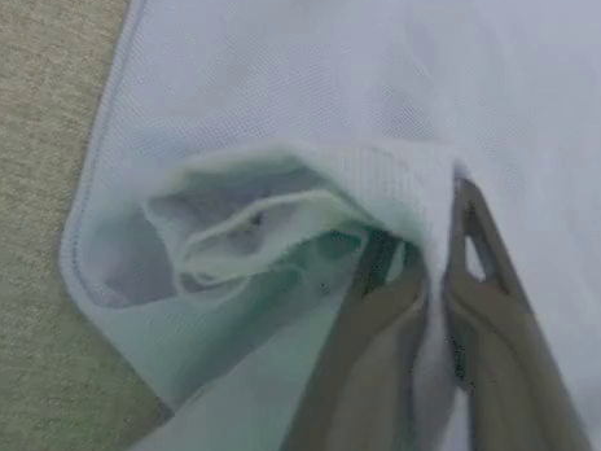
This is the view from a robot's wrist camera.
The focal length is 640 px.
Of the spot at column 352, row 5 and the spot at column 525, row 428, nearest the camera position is the spot at column 525, row 428.
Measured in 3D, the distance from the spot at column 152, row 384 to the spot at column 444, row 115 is 11.3 centimetres.
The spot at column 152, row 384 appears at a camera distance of 14.7 centimetres.
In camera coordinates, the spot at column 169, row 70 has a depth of 16.2 centimetres.
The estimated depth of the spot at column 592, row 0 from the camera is 26.3 centimetres.
